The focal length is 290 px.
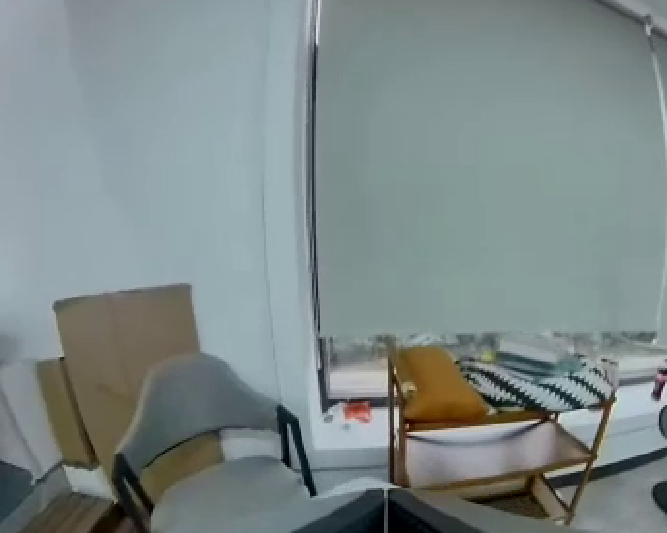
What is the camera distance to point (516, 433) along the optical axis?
2.576ft

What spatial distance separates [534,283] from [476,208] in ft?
1.317

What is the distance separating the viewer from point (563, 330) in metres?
1.047

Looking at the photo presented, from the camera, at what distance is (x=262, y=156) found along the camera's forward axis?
36.51 inches

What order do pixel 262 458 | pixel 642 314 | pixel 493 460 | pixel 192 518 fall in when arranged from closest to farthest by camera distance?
pixel 192 518 < pixel 493 460 < pixel 262 458 < pixel 642 314

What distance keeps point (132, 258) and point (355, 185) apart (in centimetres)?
82.4

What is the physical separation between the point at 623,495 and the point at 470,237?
1.441m

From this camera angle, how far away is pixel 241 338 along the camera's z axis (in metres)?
0.949

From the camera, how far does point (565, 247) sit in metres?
1.042

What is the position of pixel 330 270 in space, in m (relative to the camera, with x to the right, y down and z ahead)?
(-0.012, 0.013, 1.114)

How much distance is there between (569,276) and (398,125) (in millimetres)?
939

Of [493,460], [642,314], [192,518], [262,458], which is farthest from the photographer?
[642,314]

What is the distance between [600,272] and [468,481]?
1.119 m

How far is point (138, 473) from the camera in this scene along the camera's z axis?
0.621 m

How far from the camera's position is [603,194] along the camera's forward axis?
3.350 ft

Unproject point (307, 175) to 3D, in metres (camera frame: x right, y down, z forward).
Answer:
(-0.097, -0.330, 1.096)

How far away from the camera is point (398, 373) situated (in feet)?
2.287

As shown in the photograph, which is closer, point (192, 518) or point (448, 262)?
point (192, 518)

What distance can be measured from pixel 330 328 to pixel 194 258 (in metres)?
0.541

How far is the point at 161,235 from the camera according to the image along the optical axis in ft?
3.163

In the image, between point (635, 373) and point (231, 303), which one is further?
point (635, 373)

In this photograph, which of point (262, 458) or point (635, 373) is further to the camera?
point (635, 373)

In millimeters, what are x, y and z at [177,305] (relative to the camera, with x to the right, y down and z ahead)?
(-526, 109, 952)
